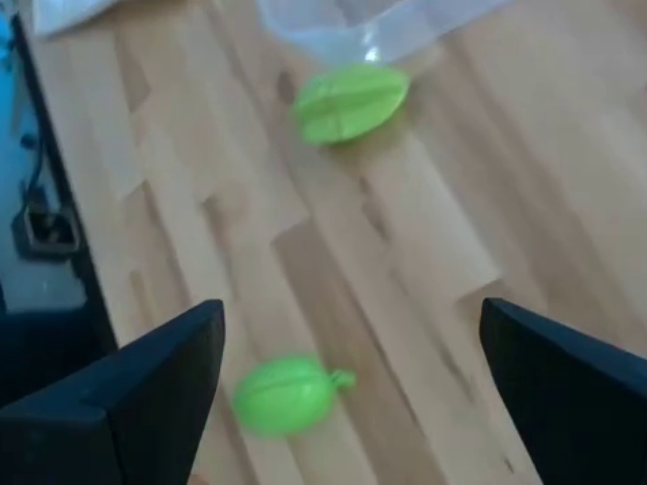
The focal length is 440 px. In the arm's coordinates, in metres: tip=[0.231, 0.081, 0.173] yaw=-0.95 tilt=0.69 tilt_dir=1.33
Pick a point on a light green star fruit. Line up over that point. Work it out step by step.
Light green star fruit: at (350, 101)
Going straight down, the gripper lands at: (474, 312)
Error right in the picture ≈ -0.065 m
Error up in the picture ≈ 0.136 m
Picture right, in the arm's axes = (cos(yaw), sin(yaw)) = (cos(-0.95), sin(-0.95)) = (0.582, -0.813)
Picture up, in the arm's axes = (-sin(yaw), cos(yaw)) = (0.813, 0.582)
Move = error right × picture right + error up × picture up = -0.065 × (0.582, -0.813) + 0.136 × (0.813, 0.582) = (0.073, 0.132) m
Goal = tip + move = (0.231, 0.081) + (0.073, 0.132) = (0.304, 0.213) m
Distance to move = √(0.073² + 0.132²) = 0.151 m
Lined up before the move (within 0.02 m)? 0.151 ≥ 0.02, so no
